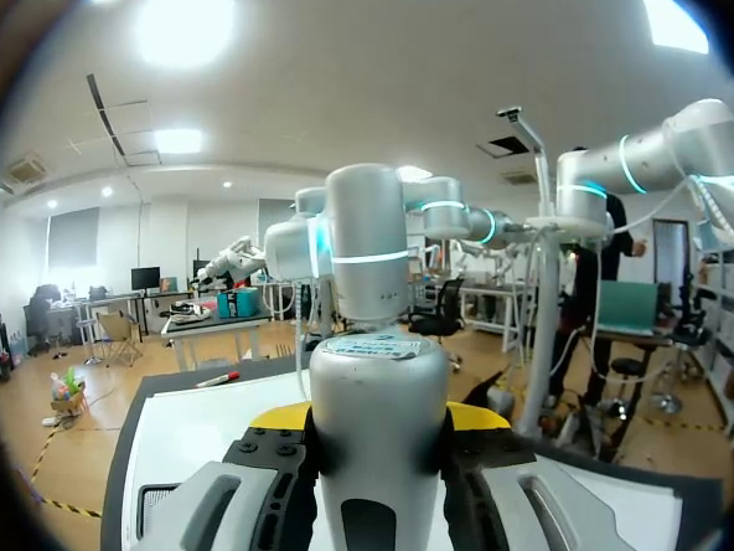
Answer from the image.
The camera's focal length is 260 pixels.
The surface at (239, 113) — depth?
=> About 2.13 m from the camera.
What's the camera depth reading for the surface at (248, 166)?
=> Depth: 3.49 m.
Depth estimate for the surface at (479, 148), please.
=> I'd estimate 3.00 m.
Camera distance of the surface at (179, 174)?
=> That's 3.00 m.
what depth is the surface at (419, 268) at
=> The surface at (419, 268) sits about 4.46 m away.
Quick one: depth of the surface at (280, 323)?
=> Estimated at 4.47 m.
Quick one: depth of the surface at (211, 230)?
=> That's 4.33 m.
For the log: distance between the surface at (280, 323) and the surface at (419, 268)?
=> Estimated: 2.63 m.
